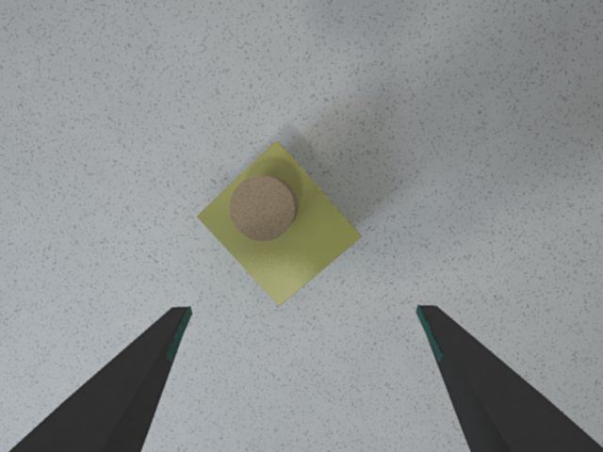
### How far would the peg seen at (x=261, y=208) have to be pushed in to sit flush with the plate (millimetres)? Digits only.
24

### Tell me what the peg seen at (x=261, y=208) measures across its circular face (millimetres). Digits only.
32

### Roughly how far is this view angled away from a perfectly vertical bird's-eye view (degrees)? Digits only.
9

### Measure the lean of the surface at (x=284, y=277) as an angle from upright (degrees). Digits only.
90

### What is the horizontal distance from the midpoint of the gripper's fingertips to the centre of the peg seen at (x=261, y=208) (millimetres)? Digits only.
45

